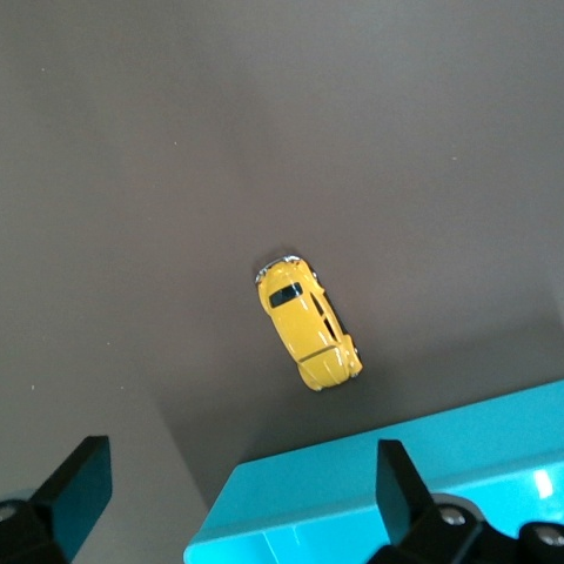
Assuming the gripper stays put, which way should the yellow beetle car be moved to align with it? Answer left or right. left
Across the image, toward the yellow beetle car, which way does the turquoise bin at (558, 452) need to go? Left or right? left
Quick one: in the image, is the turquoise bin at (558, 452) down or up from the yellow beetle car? down
